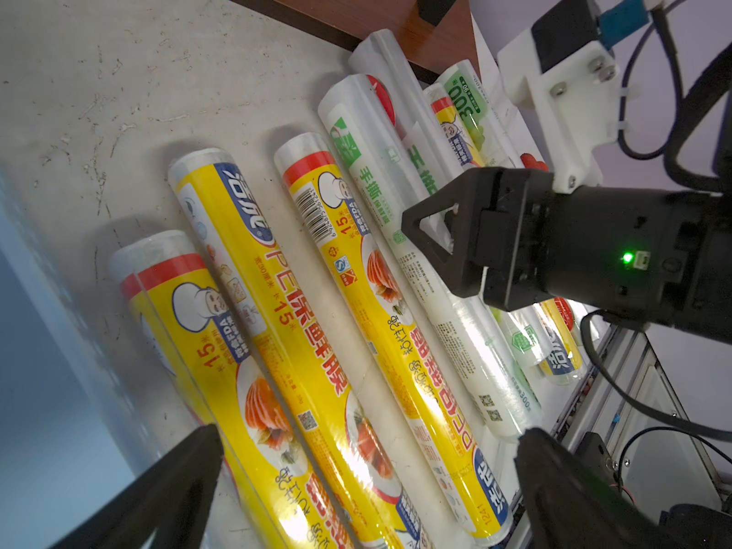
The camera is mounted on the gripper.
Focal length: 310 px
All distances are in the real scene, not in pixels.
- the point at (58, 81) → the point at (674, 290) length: 344 millimeters
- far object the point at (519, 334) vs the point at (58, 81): the point at (519, 334)
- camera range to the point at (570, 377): 311 millimeters
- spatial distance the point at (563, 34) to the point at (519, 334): 204 millimeters
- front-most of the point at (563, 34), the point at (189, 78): the point at (563, 34)
